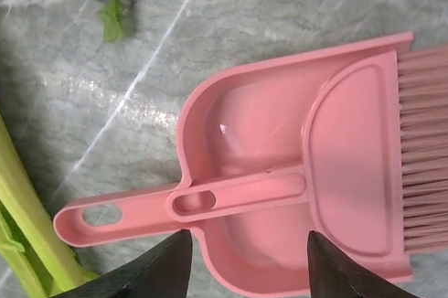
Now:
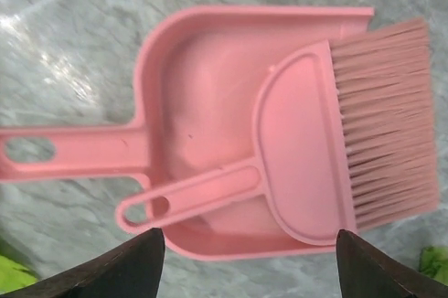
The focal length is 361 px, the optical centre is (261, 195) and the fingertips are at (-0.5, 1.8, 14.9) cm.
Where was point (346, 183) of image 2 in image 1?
[397, 201]
